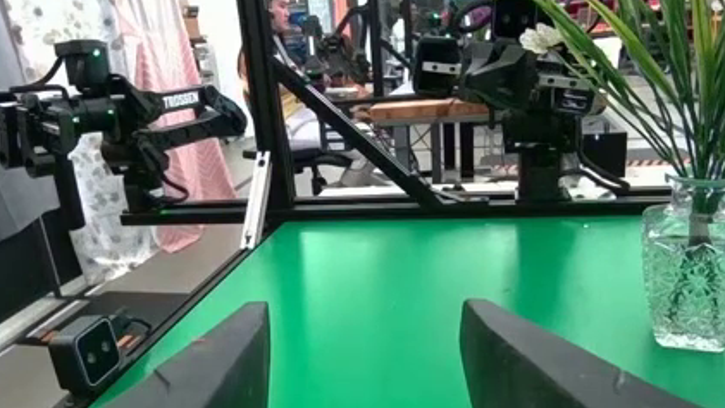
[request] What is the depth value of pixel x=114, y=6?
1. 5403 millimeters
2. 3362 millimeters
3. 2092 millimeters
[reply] 2. 3362 millimeters
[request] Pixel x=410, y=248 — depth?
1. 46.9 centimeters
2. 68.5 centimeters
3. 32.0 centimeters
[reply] 2. 68.5 centimeters
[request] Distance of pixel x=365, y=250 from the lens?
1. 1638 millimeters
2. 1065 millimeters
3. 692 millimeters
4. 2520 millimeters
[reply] 3. 692 millimeters
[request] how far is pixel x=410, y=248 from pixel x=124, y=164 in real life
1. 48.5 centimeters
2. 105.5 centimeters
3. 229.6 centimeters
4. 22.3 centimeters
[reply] 1. 48.5 centimeters
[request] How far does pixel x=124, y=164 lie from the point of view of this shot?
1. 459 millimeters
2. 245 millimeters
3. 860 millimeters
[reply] 3. 860 millimeters
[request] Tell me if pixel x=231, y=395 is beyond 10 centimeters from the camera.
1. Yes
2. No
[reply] 2. No
